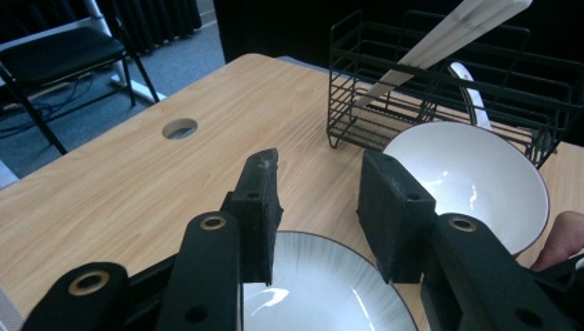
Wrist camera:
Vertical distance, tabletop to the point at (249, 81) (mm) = 0
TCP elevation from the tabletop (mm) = 168
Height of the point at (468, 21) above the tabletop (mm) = 184
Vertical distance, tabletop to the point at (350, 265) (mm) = 33
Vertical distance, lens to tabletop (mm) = 251
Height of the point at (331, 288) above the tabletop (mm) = 17
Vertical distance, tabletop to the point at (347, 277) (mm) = 26
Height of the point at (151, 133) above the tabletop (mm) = 0
